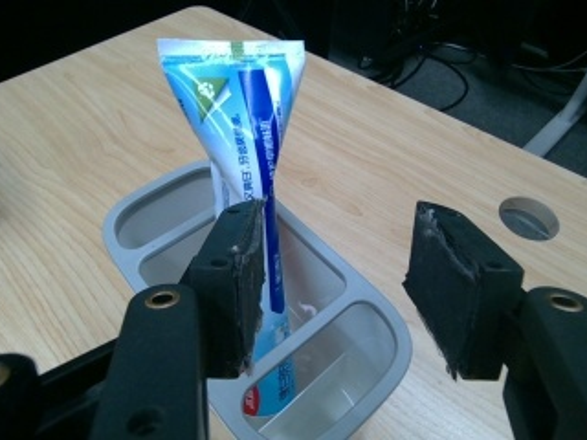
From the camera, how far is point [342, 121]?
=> 0.422 m.
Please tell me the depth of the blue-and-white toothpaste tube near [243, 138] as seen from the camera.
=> 0.150 m.
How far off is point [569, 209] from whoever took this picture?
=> 0.342 m.
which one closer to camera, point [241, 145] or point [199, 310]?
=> Point [199, 310].
